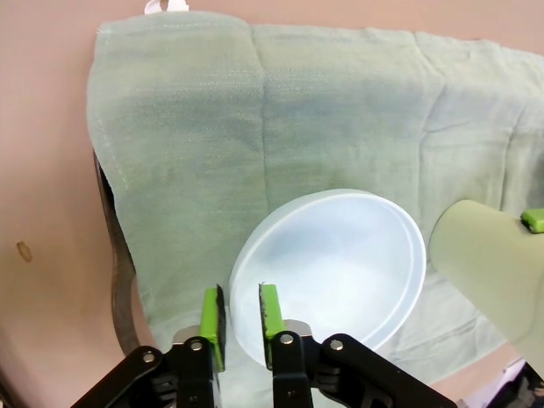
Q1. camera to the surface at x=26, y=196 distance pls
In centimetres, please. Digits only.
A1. 16.1

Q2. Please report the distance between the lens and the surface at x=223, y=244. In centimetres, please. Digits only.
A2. 18.9

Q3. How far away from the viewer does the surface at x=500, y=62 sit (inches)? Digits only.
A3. 7.8

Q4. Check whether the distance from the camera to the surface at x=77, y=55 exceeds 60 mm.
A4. yes

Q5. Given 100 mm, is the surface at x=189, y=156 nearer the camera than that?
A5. no

